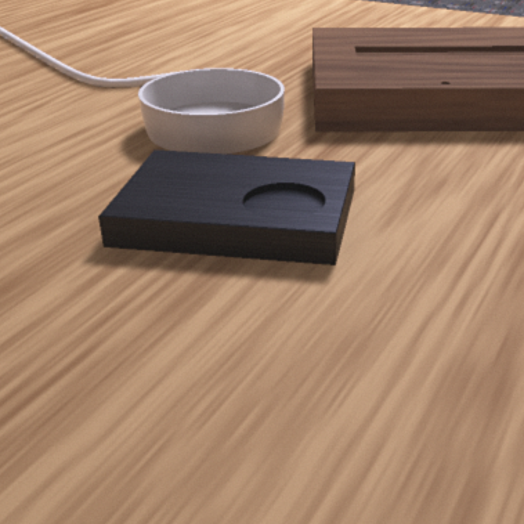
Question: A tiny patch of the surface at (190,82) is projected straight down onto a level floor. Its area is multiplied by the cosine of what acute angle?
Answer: 88°.

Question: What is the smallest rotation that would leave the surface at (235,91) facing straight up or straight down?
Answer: 83°.

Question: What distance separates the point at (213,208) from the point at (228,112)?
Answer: 9.2 centimetres.

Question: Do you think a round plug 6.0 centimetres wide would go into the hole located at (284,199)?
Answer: No.

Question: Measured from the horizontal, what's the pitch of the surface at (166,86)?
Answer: 88°.

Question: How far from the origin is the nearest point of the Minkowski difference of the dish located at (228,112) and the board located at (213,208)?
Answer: 2.9 centimetres.

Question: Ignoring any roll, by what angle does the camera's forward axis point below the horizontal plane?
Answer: 30°.

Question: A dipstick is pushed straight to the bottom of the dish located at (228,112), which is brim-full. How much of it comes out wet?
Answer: 1.9 centimetres.

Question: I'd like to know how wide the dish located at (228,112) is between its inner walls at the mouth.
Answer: 7.5 centimetres.

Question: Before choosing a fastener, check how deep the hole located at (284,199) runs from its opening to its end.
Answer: 0.4 centimetres.

